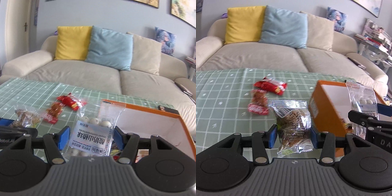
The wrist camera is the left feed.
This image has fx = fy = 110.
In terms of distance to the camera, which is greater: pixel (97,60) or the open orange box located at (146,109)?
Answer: pixel (97,60)
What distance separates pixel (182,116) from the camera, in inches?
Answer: 25.8
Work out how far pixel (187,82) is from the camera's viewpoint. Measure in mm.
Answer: 1014
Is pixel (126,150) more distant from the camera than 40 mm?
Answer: Yes.
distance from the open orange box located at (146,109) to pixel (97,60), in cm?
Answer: 80.6
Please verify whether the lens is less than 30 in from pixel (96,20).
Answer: No.
